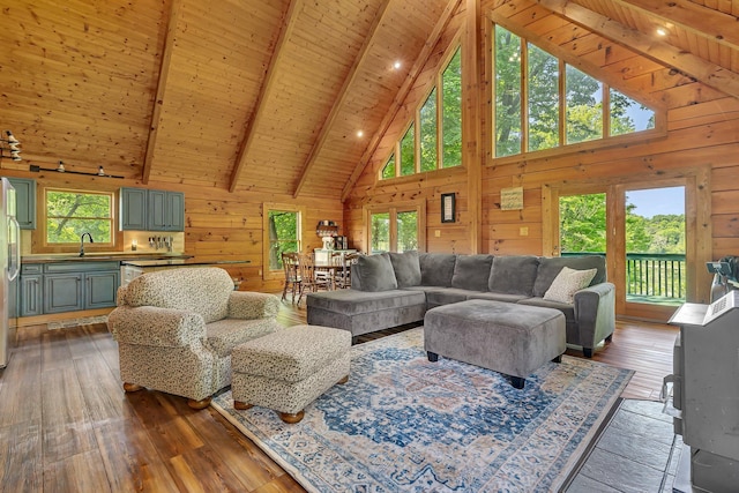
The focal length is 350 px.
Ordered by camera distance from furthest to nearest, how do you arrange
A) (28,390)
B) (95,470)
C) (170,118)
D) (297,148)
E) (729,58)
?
(297,148), (170,118), (729,58), (28,390), (95,470)

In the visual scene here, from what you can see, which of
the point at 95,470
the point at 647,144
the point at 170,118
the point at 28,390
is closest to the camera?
the point at 95,470

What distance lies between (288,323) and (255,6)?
4.31 metres

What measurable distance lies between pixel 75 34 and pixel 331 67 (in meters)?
3.49

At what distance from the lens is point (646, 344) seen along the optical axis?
354 centimetres

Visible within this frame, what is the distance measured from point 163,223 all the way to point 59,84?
228 cm

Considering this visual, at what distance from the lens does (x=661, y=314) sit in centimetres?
445

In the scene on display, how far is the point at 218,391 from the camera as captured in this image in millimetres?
2521

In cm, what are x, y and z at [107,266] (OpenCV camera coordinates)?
(-377, 28, 511)

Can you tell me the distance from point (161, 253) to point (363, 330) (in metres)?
4.07

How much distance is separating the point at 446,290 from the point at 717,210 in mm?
3191

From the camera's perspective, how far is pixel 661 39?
161 inches

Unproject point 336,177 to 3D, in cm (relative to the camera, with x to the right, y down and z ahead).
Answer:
(-77, -162, 830)

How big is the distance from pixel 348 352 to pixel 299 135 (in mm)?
5414

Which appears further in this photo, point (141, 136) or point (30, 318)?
point (141, 136)

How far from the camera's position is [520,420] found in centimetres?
209

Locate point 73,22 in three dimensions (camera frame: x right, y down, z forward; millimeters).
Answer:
(-3471, -2625, 4156)

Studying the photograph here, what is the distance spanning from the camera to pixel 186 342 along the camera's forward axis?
7.35 feet

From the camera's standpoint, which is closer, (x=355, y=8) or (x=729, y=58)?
(x=729, y=58)

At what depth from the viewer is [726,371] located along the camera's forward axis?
1.28 meters

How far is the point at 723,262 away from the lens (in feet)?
9.47

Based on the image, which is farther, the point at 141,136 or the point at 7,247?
the point at 141,136

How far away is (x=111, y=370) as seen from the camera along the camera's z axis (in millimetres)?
2992
